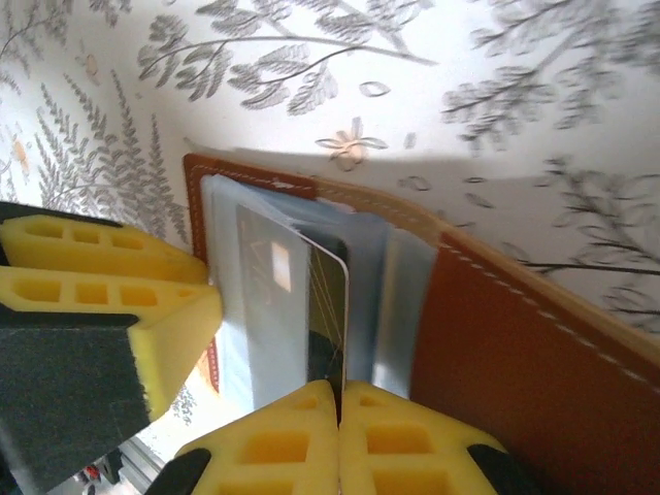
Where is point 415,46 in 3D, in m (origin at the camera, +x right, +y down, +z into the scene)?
(0.017, -0.041, 0.083)

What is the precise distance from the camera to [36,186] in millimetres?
246

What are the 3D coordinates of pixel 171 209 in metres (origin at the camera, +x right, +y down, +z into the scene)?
(-0.064, -0.015, 0.159)

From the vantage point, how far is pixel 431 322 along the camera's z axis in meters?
0.093

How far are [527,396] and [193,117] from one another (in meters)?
0.124

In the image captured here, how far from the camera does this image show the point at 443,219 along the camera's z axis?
0.298 ft

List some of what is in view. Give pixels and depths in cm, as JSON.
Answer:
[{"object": "dark card", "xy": [328, 308], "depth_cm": 10.1}]

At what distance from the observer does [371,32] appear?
0.087 meters

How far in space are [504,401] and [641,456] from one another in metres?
0.022

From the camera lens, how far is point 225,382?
0.559 feet

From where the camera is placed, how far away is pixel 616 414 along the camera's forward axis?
0.224 ft

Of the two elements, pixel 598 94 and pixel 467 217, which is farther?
pixel 467 217

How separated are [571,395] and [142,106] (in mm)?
159

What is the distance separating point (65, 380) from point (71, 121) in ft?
0.469

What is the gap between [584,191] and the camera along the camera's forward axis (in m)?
0.073

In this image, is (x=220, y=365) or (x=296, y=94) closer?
(x=296, y=94)

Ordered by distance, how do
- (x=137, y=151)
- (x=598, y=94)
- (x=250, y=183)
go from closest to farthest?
(x=598, y=94)
(x=250, y=183)
(x=137, y=151)

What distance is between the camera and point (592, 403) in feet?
0.231
